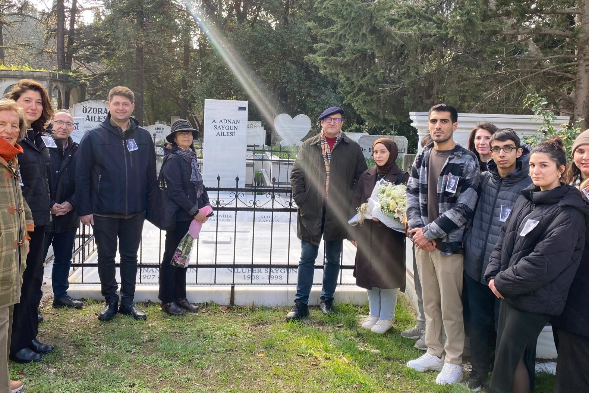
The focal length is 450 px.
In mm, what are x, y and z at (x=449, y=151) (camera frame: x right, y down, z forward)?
(1105, -323, 3246)

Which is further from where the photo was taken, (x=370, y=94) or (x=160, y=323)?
(x=370, y=94)

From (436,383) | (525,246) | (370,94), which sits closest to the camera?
(525,246)

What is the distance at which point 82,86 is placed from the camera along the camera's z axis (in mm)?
28809

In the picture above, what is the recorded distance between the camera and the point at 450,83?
35.1ft

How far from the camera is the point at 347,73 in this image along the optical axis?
42.8 feet

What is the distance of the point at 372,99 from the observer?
12.6 metres

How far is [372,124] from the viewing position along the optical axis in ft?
46.0

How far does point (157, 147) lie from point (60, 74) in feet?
15.6

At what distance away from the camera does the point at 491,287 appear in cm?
270

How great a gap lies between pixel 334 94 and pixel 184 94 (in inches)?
425

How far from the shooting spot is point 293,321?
4186 millimetres

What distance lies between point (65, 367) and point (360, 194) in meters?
2.68

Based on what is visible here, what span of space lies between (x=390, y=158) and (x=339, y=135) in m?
0.57

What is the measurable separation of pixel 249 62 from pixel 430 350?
25.3 m

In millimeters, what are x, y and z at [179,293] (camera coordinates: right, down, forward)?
(-1116, 937, 4397)

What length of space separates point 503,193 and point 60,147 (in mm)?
3770

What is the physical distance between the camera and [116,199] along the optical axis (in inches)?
154

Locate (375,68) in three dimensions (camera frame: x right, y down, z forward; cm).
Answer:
(224, -355, 1256)

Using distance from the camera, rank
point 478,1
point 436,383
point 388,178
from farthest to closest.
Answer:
1. point 478,1
2. point 388,178
3. point 436,383

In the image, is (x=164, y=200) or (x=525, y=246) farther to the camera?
(x=164, y=200)

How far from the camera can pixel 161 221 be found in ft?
13.3
